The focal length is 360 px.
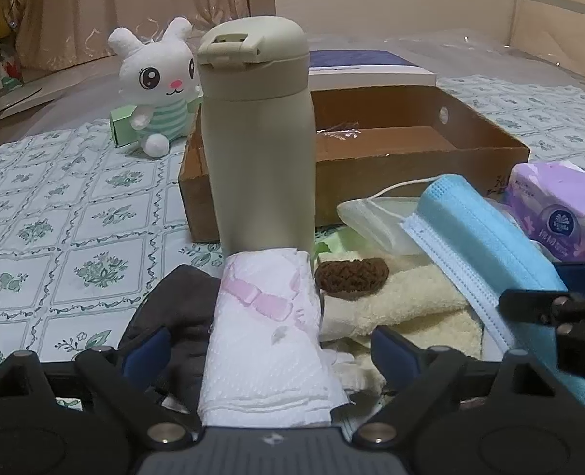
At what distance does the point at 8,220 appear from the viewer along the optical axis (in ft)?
1.125

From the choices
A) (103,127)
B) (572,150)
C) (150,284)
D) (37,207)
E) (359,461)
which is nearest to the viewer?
(359,461)

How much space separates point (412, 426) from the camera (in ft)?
0.203

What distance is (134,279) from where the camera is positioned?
0.269 m

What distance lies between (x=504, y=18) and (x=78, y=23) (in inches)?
88.37

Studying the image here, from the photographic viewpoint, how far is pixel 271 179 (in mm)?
195

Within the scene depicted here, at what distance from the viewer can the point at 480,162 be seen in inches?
11.50

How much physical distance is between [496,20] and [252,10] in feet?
4.055

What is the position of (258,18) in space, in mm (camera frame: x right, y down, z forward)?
(-17, -119, 169)

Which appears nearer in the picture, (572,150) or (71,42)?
(572,150)

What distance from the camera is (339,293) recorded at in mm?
193

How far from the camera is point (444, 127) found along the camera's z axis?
45.3cm

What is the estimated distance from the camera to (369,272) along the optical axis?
20.0cm

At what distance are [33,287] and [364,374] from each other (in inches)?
11.01

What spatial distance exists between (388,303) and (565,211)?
0.574 ft

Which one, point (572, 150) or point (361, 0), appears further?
point (361, 0)

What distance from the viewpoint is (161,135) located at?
45.0cm

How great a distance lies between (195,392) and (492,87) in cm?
81.6

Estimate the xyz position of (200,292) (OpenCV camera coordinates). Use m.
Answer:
(-0.053, 0.032, 0.202)

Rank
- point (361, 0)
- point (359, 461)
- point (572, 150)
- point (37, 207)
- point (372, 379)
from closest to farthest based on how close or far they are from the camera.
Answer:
point (359, 461) < point (372, 379) < point (37, 207) < point (572, 150) < point (361, 0)

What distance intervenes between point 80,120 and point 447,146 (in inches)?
26.27

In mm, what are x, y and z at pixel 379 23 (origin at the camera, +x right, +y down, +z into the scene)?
(367, -870, 1254)

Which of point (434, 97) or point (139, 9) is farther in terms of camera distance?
point (139, 9)
